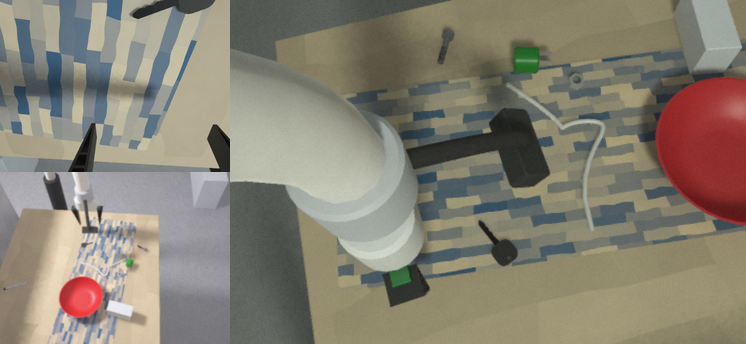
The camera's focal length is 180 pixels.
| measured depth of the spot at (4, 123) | 206 mm. |
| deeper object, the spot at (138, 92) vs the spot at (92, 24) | The spot at (138, 92). |
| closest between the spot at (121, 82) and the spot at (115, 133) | The spot at (121, 82). |
